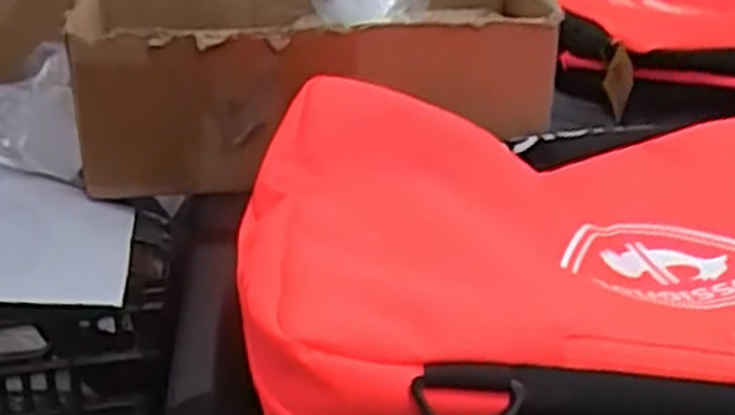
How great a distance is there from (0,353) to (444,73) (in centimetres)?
44.0

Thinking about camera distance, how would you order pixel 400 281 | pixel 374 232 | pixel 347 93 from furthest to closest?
1. pixel 347 93
2. pixel 374 232
3. pixel 400 281

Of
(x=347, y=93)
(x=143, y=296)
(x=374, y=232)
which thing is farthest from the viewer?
(x=143, y=296)

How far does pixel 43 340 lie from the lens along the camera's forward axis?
0.753 metres

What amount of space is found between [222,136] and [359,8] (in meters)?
0.236

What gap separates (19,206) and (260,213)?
0.269m

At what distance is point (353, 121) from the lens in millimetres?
663

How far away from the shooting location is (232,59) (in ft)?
2.408

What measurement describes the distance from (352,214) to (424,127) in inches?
4.81

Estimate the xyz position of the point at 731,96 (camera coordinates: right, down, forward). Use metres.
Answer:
(0.385, -0.118, 1.014)

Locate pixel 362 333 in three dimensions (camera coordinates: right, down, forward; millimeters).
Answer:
(-3, 60, 448)

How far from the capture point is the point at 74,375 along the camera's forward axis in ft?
2.572

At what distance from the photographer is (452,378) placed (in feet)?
1.384

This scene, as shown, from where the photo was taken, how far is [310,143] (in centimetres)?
65.1

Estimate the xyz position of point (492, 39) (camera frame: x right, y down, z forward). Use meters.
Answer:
(0.102, -0.139, 0.776)

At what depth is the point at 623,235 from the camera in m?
0.652

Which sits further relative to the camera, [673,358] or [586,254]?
[586,254]

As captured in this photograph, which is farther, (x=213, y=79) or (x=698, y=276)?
(x=213, y=79)

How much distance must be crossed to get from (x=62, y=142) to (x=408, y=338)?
0.628m

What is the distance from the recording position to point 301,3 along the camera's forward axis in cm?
90.4

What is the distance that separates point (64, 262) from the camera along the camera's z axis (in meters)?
0.740

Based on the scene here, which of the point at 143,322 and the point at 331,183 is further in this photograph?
the point at 143,322

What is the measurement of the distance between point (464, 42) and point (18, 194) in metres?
0.391
